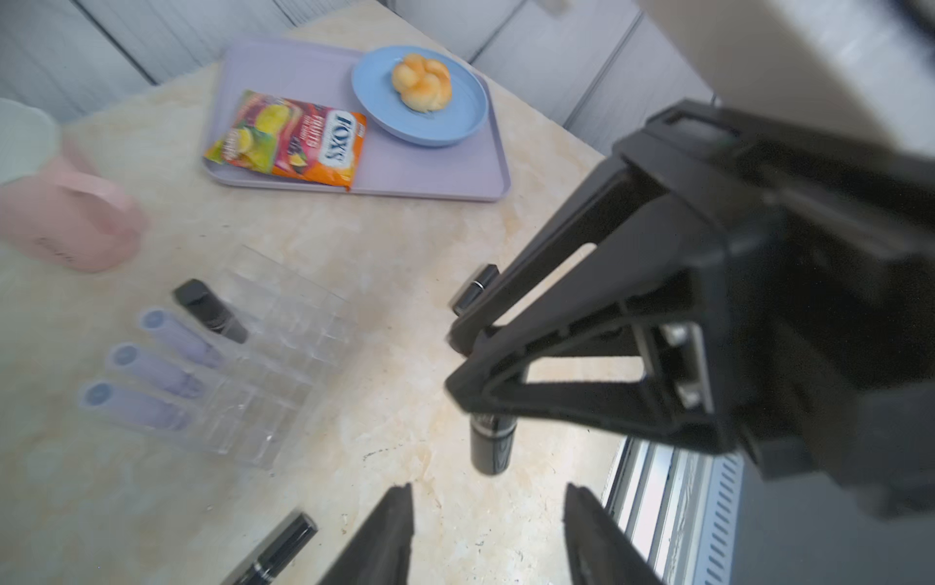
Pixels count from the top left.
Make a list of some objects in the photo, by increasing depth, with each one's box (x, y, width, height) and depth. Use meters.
1. colorful candy bag: [204, 90, 162, 101], 0.365 m
2. bread roll: [392, 53, 60, 60], 0.463 m
3. purple tray: [202, 39, 309, 162], 0.477 m
4. blue plate: [352, 46, 137, 101], 0.498 m

